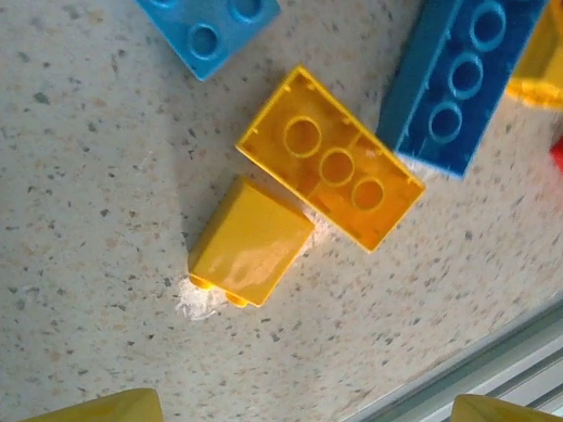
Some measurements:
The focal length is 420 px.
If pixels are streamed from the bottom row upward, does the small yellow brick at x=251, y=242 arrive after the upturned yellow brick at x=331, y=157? no
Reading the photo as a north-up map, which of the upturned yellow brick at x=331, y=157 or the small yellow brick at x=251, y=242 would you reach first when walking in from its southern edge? the small yellow brick
